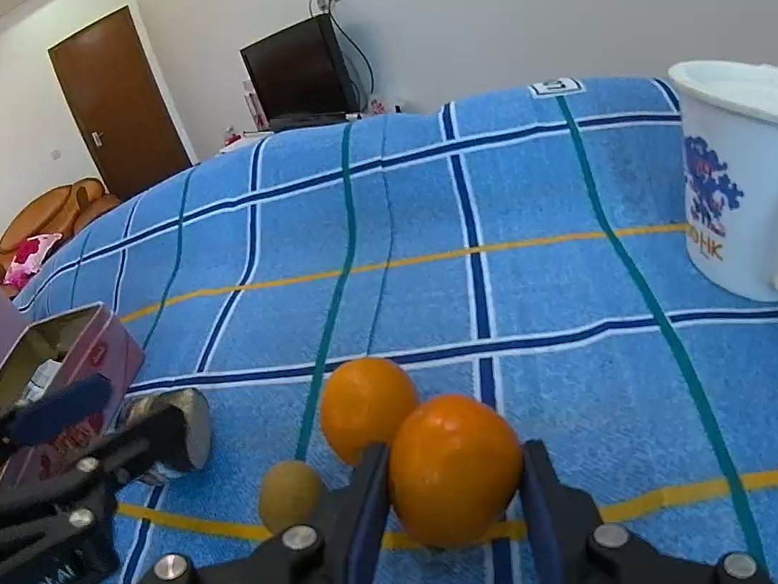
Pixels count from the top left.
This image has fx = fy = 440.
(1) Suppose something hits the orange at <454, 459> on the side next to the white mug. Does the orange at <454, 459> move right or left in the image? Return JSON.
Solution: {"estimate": "left"}
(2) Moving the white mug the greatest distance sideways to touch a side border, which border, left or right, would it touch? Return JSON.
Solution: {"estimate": "left"}
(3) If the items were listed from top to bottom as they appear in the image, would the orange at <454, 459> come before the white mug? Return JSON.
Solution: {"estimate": "no"}
